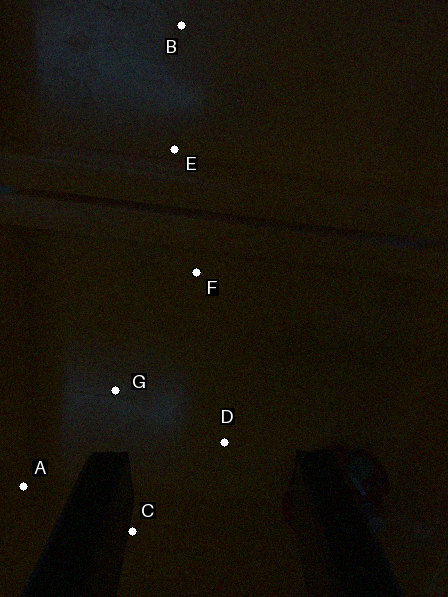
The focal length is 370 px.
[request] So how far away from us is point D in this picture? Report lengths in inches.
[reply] Around 11.5 in.
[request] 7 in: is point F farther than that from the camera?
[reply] Yes.
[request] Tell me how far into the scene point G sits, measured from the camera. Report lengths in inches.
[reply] Around 11.0 in.
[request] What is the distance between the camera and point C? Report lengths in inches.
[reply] Around 12.7 in.
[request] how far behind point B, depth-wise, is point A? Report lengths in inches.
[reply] Around 3.8 in.
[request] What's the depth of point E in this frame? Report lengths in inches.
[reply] Around 8.7 in.
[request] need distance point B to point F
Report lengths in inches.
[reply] Around 5.6 in.
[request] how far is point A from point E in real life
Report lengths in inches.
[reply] Around 11.4 in.
